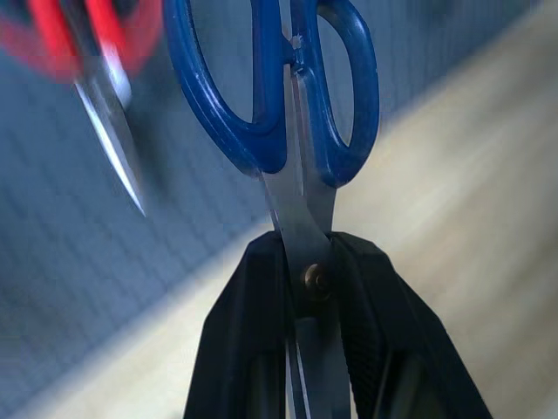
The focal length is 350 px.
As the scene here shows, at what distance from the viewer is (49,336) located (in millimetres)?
264

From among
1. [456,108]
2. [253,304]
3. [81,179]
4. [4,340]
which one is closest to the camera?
[253,304]

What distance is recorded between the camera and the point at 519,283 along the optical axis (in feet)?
0.755

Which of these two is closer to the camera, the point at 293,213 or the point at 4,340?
the point at 293,213

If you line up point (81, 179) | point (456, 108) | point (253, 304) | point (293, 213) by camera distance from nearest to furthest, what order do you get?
point (253, 304), point (293, 213), point (81, 179), point (456, 108)

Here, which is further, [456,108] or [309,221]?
[456,108]

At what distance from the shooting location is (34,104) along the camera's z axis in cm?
17.7

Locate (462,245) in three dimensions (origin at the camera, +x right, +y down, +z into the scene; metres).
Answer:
(0.137, 0.026, 0.255)

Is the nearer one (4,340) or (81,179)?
(81,179)

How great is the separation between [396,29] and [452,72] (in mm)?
112

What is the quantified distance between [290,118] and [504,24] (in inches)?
16.18

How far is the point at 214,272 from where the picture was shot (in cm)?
31.8

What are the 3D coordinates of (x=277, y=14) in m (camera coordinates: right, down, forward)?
(0.000, -0.056, 0.097)

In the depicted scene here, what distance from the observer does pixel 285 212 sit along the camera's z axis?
3.54 inches

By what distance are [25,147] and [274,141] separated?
169 mm

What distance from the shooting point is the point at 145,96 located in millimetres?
204

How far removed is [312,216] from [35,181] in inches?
7.26

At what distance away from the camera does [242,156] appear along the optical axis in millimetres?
85

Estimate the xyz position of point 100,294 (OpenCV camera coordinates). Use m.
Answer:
(-0.140, 0.066, 0.267)

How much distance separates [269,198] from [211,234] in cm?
21.4

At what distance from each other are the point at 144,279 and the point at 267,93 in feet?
0.777

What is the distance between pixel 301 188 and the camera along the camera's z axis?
0.308ft

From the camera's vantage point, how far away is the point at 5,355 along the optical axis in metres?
0.253
